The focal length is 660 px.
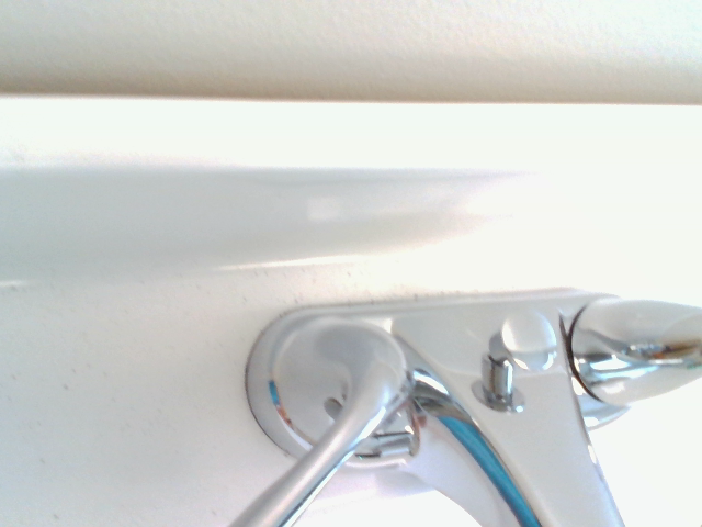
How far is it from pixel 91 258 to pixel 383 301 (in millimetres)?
91

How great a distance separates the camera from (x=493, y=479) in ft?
0.583

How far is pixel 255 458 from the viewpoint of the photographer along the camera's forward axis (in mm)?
199

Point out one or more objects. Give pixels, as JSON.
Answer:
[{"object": "hot-water lever", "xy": [368, 389]}, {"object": "small lift knob", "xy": [529, 335]}]

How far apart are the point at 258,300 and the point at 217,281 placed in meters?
0.014

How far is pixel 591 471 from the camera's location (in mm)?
181

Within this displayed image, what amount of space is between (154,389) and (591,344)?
13.5 centimetres

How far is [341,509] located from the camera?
0.691ft

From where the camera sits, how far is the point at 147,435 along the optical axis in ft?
0.625

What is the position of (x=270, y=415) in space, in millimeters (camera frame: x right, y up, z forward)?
(-24, -47, 198)

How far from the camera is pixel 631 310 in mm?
210

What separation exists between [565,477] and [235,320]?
104 mm

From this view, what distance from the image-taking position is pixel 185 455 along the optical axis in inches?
7.60

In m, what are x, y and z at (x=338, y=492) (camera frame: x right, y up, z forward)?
(-0.004, -0.074, 0.211)

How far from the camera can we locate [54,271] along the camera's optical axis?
19.0 centimetres
